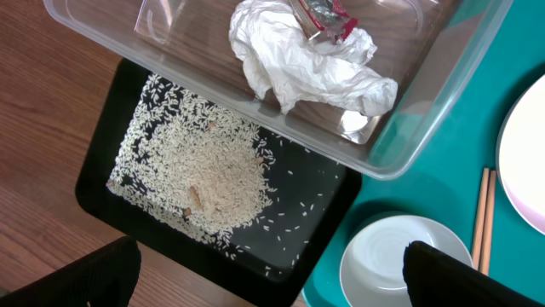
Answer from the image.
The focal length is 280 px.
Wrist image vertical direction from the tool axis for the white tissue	up
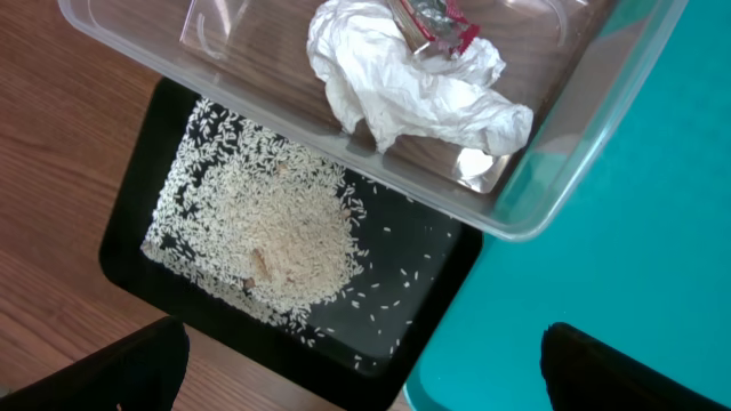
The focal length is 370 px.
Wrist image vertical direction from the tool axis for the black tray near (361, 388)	down
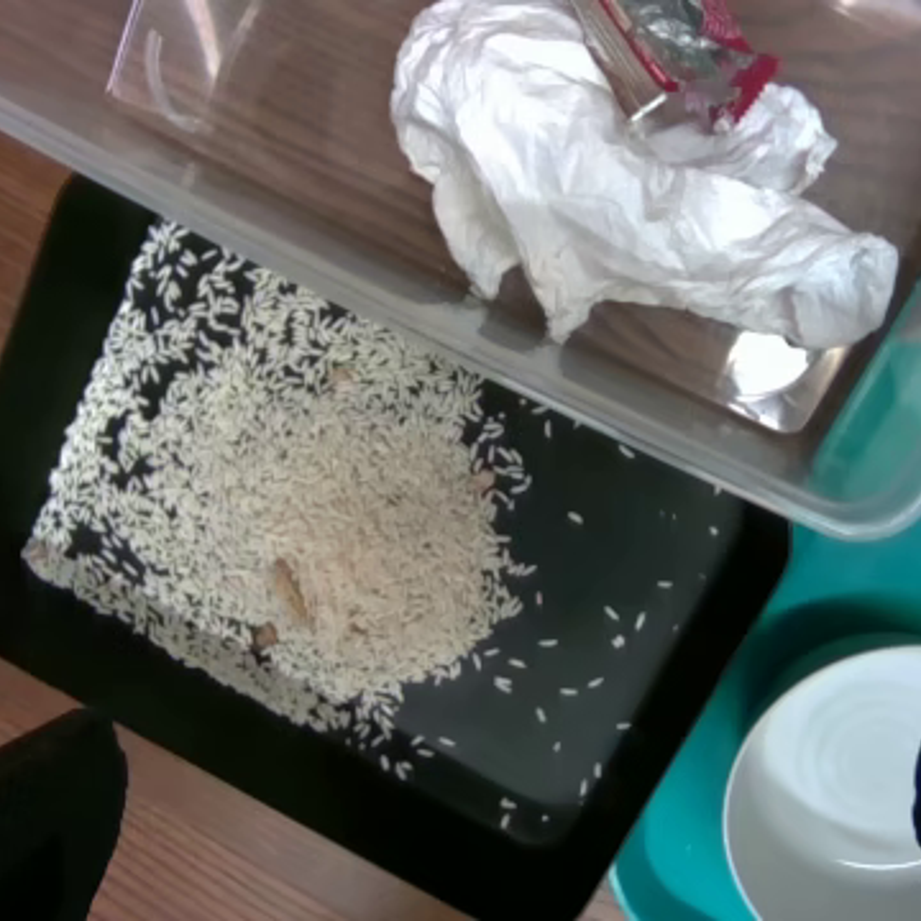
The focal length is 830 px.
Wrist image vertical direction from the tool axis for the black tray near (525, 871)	down
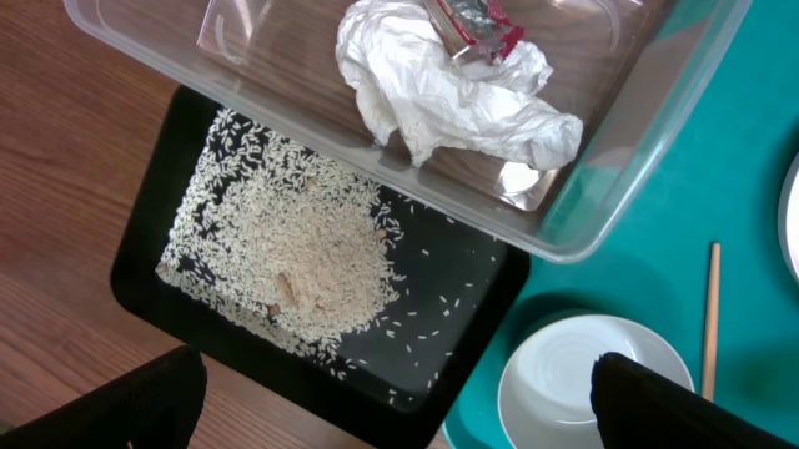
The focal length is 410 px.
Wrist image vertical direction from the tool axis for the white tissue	up
